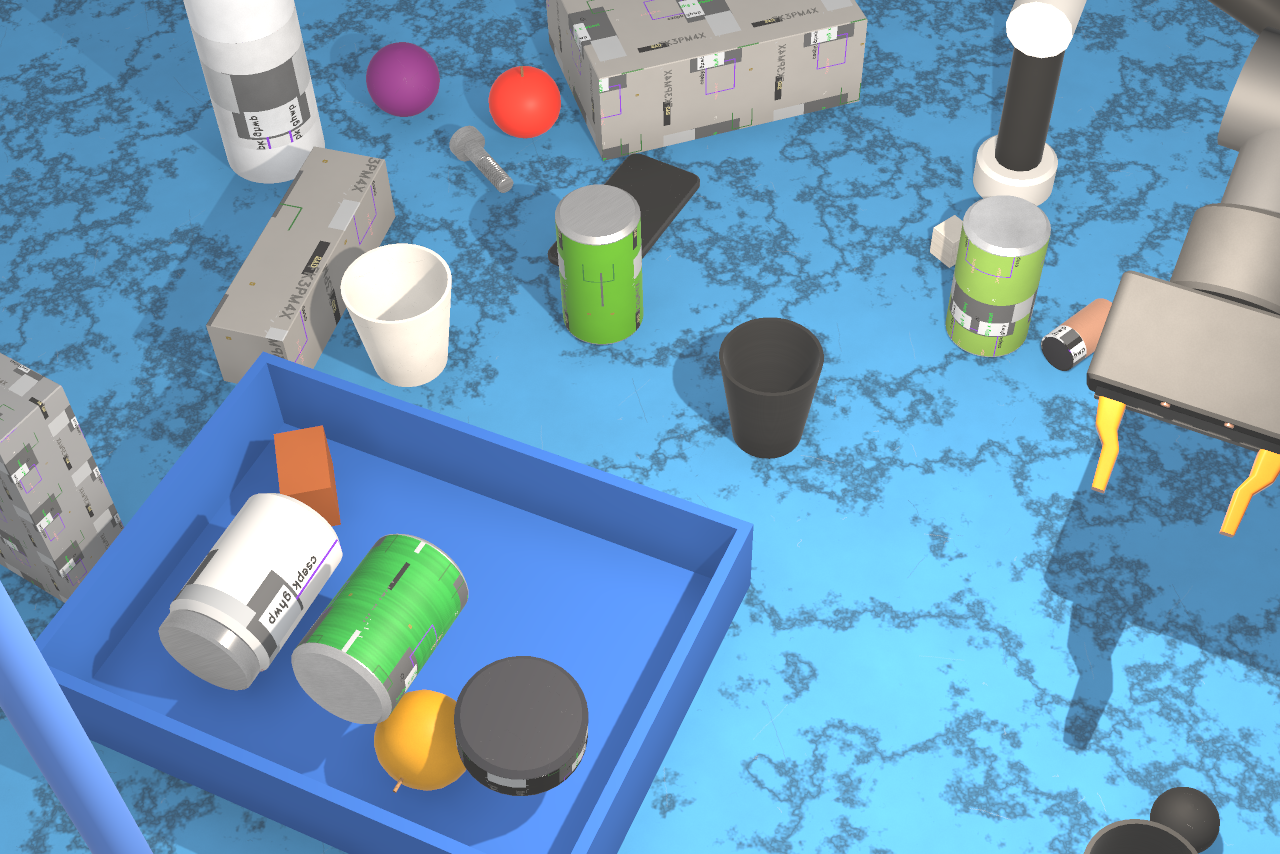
(1) Compute the depth of the battery near column 1076, row 336 in camera coordinates.
[1] 4.27 meters
[2] 7.63 meters
[3] 2.39 meters
[4] 1.34 meters
Solution: [4]
(2) Give the depth of the bolt near column 474, row 151 relative to the camera.
[1] 1.03 meters
[2] 1.50 meters
Solution: [2]
(3) the depth at the cup near column 401, row 296?
[1] 0.79 meters
[2] 1.37 meters
Solution: [2]
